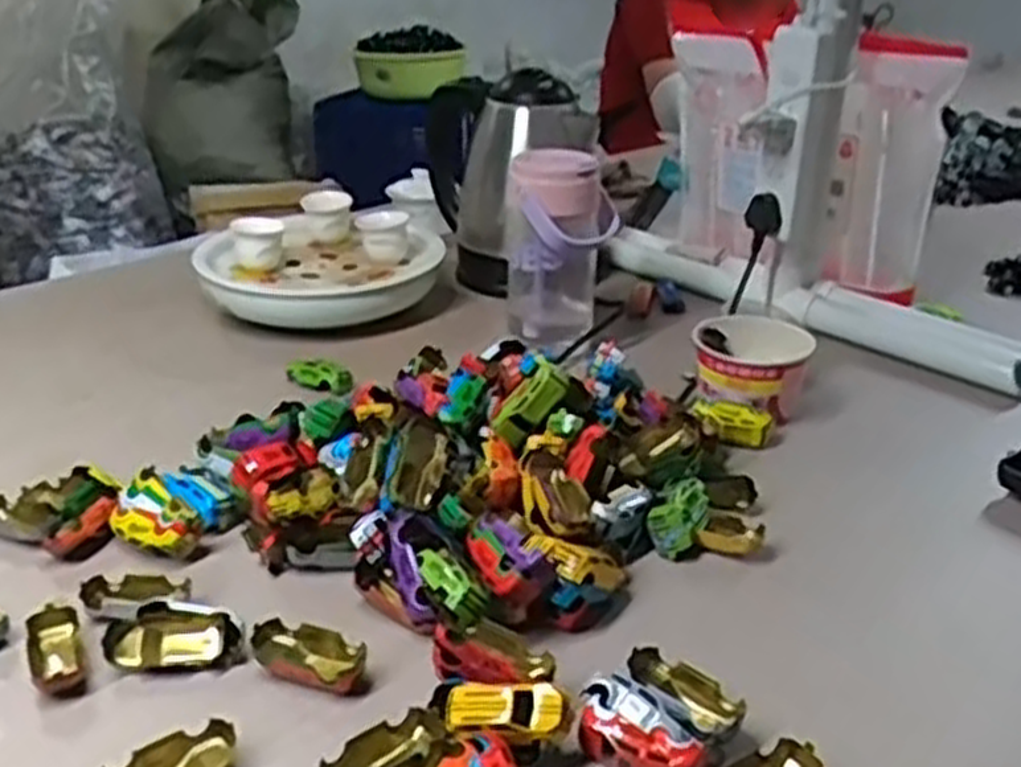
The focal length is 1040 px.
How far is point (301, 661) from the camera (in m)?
0.569
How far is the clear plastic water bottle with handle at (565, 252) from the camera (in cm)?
92.5
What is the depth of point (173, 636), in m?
0.576
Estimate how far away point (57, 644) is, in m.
0.570
